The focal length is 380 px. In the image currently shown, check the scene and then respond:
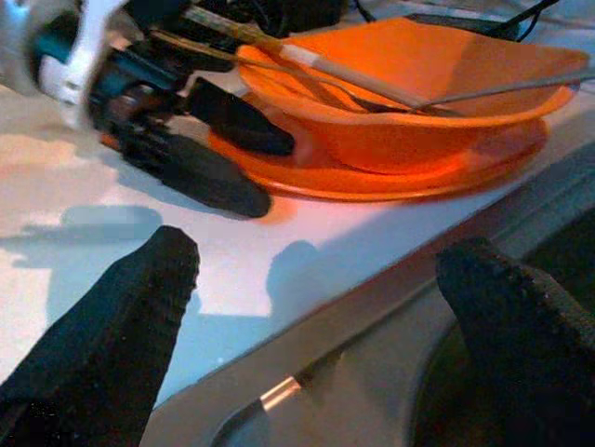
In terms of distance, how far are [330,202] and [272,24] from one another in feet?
1.101

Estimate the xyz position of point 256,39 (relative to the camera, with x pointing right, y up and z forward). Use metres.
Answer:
(-0.027, 0.116, 0.239)

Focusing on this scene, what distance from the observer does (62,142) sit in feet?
0.937

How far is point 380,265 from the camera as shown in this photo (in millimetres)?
174

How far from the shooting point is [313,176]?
21.6 cm

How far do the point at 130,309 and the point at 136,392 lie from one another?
1.6 centimetres

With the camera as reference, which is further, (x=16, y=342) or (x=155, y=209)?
(x=155, y=209)

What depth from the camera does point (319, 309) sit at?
15.7 centimetres

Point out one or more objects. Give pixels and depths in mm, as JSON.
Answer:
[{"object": "orange plate", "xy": [372, 177], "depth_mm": 213}]

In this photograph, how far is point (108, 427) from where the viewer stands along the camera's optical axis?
0.198 ft

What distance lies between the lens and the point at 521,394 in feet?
0.230

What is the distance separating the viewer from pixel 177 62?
19.7 cm

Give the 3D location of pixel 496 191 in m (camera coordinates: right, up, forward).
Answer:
(0.113, 0.016, 0.212)

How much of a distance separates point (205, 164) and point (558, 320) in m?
0.158

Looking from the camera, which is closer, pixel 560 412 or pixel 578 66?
pixel 560 412

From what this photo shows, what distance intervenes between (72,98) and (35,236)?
0.264ft

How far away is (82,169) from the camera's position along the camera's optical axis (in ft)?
0.818

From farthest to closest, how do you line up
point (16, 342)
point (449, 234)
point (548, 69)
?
point (548, 69) > point (449, 234) > point (16, 342)
